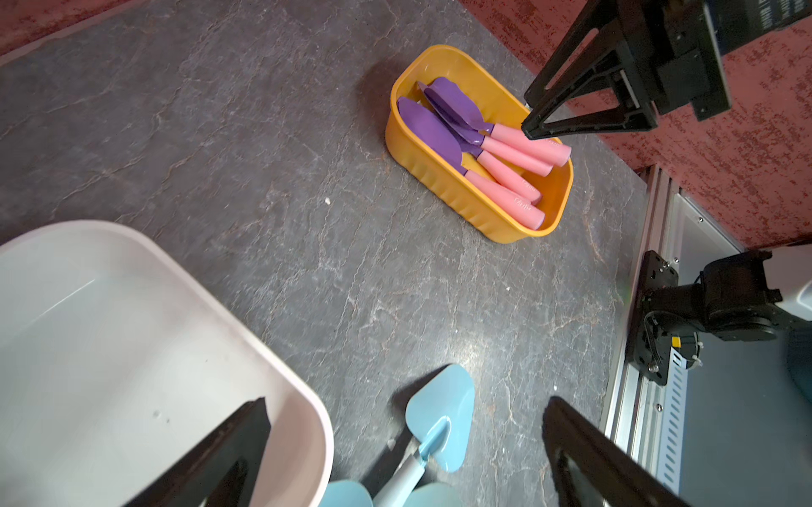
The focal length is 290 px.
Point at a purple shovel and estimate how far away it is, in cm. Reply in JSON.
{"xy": [461, 108], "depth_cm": 39.4}
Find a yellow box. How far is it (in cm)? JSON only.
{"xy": [441, 60], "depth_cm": 37.4}
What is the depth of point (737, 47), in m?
0.146
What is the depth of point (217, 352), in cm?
24.3
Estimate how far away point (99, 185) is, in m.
0.250
